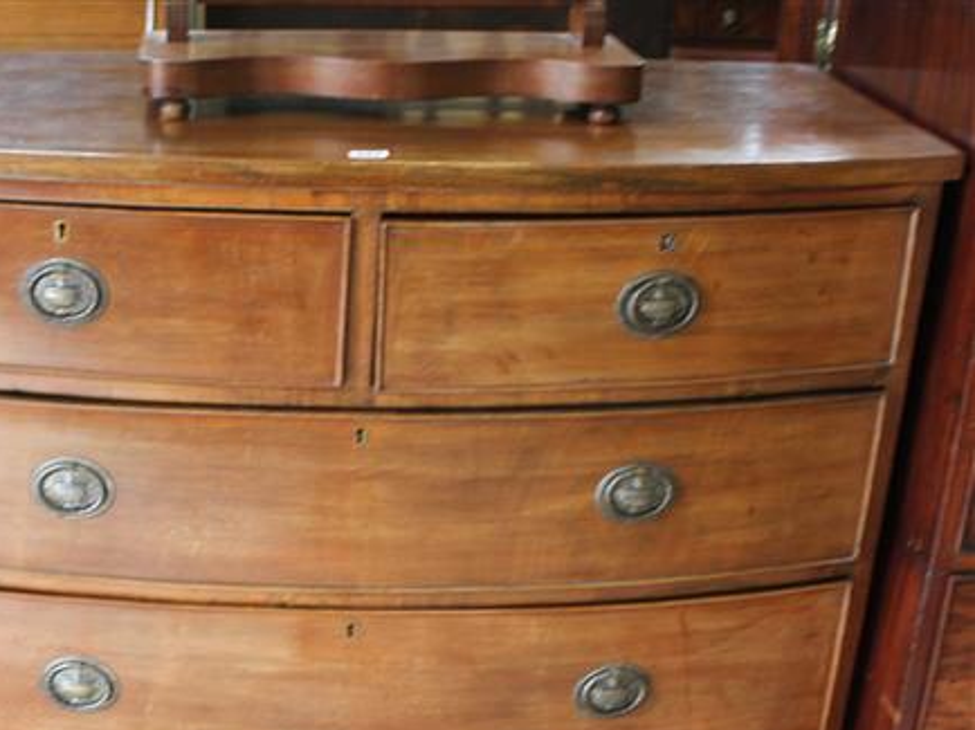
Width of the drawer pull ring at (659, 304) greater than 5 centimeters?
yes

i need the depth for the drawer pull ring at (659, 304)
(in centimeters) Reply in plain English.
Seen from the camera, the drawer pull ring at (659, 304) lies at a depth of 222 centimeters.

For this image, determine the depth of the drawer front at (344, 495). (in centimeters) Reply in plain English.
Looking through the camera, the drawer front at (344, 495) is about 228 centimeters away.

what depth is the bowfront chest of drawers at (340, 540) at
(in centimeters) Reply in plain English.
In this image, the depth of the bowfront chest of drawers at (340, 540) is roughly 230 centimeters.

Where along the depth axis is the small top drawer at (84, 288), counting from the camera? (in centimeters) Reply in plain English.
The estimated depth of the small top drawer at (84, 288) from the camera is 220 centimeters.

